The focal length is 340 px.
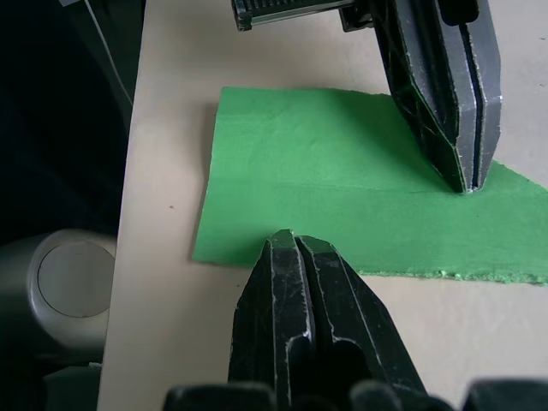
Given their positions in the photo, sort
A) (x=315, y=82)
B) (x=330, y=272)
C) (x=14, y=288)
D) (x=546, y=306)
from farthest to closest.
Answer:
(x=14, y=288), (x=315, y=82), (x=546, y=306), (x=330, y=272)

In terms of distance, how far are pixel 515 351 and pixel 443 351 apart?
0.77 inches

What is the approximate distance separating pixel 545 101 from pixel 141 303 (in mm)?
172

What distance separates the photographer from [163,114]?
138 millimetres

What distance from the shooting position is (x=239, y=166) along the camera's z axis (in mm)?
119

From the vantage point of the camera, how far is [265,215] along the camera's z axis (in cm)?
11.0

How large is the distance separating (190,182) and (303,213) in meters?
0.043

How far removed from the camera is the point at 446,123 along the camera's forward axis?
101 mm

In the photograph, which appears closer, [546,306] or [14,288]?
[546,306]

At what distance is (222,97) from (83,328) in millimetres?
210

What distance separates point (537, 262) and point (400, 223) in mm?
41

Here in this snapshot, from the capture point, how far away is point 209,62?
152 mm

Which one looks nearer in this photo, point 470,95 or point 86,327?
point 470,95

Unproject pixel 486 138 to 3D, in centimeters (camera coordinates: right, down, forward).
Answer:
(6.5, -2.0, 10.1)

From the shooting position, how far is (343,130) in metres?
0.126

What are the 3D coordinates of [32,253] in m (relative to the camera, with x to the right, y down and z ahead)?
(-0.175, 0.036, 0.240)

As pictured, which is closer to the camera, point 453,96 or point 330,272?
point 330,272

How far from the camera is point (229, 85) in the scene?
0.476 ft

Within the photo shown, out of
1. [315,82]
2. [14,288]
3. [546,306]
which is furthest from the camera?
[14,288]

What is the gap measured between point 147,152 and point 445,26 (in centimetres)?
10.8

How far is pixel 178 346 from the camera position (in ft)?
0.301

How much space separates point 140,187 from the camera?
0.394 feet

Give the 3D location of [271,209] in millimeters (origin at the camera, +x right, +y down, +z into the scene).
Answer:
(-1, 2, 111)
